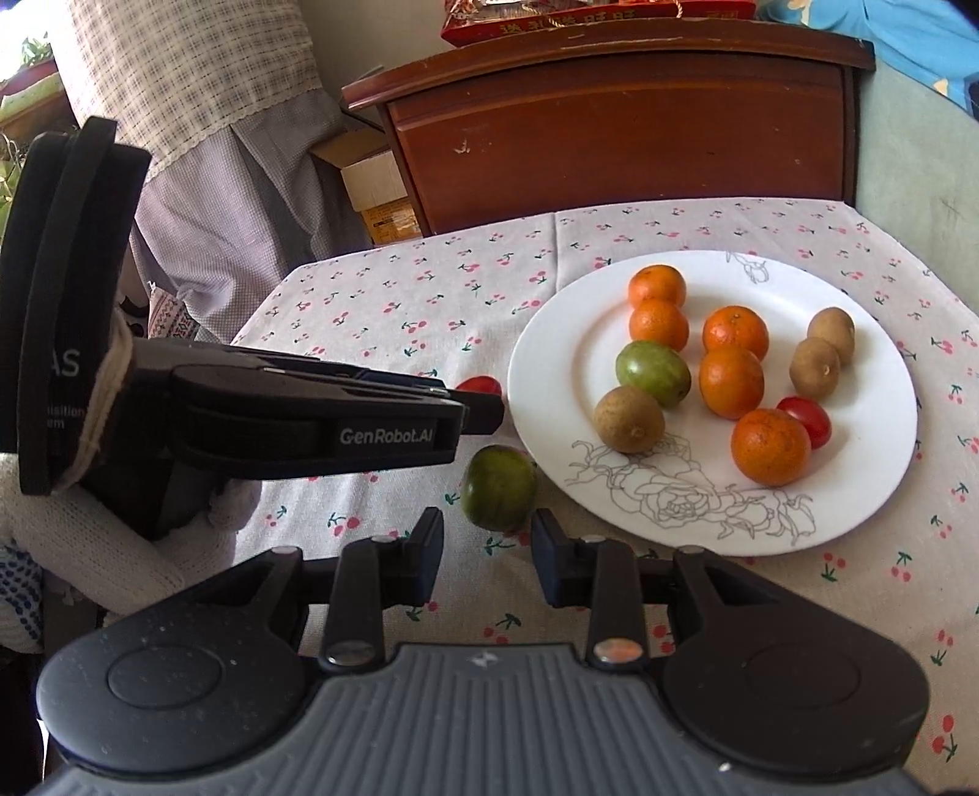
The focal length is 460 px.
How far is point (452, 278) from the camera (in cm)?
33.4
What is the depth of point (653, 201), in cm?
36.5
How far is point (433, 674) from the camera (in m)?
0.053
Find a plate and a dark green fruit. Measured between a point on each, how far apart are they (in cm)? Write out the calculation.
Plate: pixel (857, 490), depth ≈ 12.5 cm
Dark green fruit: pixel (499, 486), depth ≈ 15.7 cm
Difference across the image ≈ 13.3 cm
Depth difference = 15.7 - 12.5 = 3.2 cm
Total distance = √(difference across the image² + depth difference²) = √(13.3² + 3.2²) = 13.7 cm
